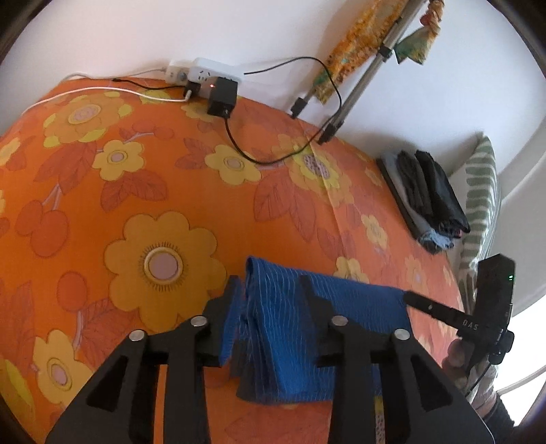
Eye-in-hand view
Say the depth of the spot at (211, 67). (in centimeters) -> around 26cm
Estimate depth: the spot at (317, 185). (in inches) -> around 12in
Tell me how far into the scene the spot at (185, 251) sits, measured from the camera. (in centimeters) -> around 17cm
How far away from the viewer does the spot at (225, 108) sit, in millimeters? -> around 276mm
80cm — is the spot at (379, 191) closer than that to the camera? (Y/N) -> Y
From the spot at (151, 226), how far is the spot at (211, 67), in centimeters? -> around 28cm
